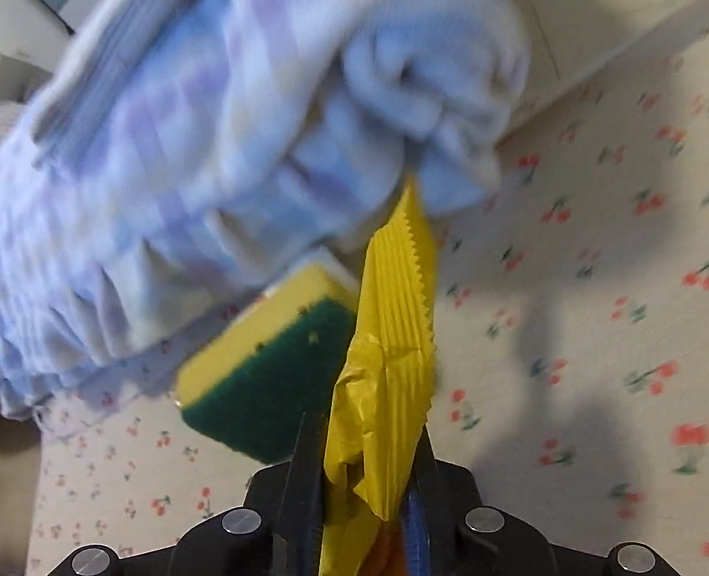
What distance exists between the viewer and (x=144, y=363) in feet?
0.981

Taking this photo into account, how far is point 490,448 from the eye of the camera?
15.1 cm

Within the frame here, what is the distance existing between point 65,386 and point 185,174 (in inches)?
11.12

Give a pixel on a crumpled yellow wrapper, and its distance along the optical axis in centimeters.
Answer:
(394,351), 9.5 centimeters

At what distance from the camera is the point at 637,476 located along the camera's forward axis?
116 mm

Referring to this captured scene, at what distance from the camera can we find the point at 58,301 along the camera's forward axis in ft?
0.844

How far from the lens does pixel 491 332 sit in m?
0.175

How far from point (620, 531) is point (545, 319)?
0.274 feet

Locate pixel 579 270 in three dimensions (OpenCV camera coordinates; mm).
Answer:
(88, -7, 164)

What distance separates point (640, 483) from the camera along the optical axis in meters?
0.114

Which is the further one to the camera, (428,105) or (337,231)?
(337,231)

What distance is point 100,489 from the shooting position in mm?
270

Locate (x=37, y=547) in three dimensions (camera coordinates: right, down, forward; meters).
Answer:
(-0.275, 0.224, 0.279)

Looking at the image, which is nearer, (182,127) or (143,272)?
(182,127)

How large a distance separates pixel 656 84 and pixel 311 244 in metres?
0.193

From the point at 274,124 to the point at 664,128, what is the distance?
0.558ft

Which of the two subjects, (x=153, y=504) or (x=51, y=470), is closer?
(x=153, y=504)

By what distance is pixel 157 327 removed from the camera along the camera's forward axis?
0.225m
